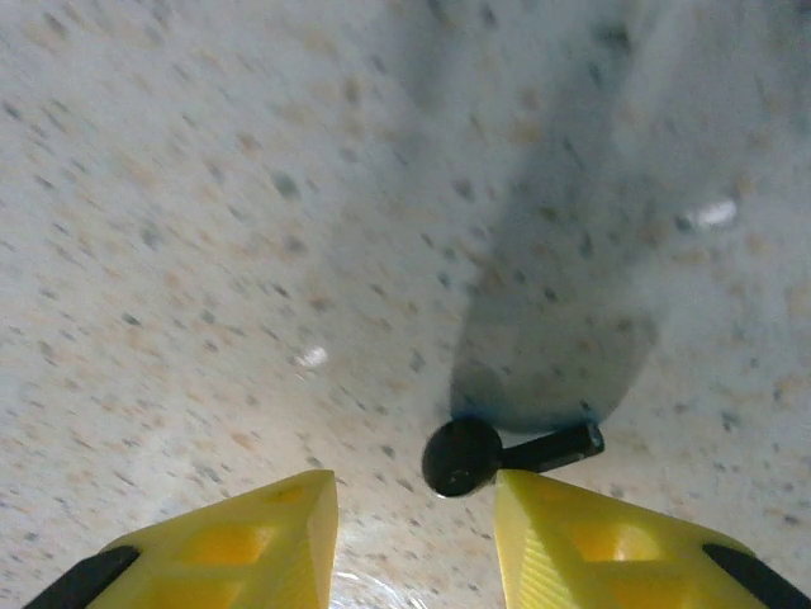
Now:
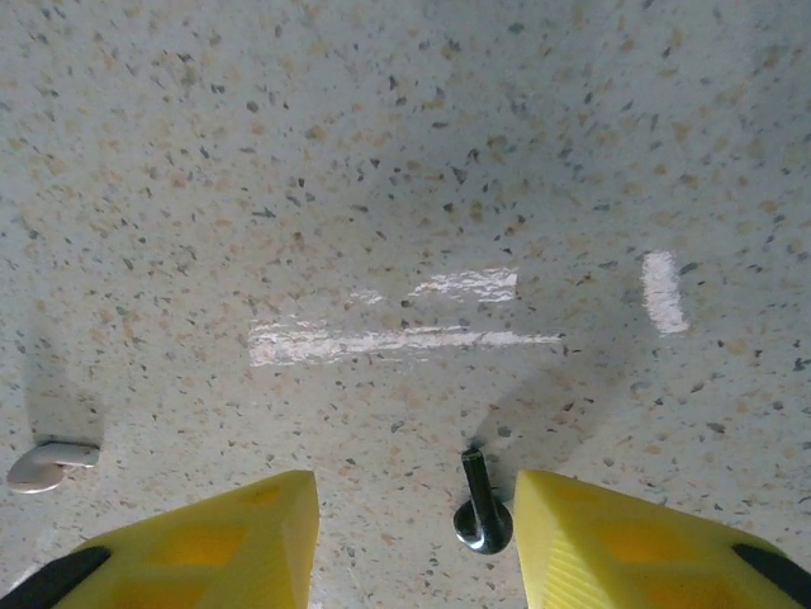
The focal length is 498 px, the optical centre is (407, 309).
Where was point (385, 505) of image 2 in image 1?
[207, 382]
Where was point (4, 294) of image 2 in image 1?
out of view
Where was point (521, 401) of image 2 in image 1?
[278, 111]
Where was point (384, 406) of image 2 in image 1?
[114, 202]
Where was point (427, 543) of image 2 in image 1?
[289, 433]
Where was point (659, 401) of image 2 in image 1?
[486, 13]
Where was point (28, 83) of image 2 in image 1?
out of view
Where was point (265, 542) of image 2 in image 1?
on the gripper
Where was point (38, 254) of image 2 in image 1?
out of view
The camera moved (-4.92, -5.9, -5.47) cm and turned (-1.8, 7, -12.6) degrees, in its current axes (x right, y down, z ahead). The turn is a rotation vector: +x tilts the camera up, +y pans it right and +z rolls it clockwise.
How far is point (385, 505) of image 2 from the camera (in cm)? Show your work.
In image 1: (207, 382)
Lens distortion: small
Corrected for the turn = (207, 382) rotated by (1.8, -7, 12.6) degrees = (123, 315)
Shift in x = 123 - 385 = -262 px
Pixels from centre = 123 - 407 = -284 px
Depth = (focal length * move right - pixels from centre * move ahead) / shift = (498 * (-4.92) - (-284) * (-5.47)) / (-262) = (-2450.16 - 1553.48) / (-262) = -4003.64 / (-262) = 15.3 cm
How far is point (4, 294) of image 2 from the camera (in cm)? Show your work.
In image 1: out of view, so can't triangulate
Estimated depth: about 13.8 cm
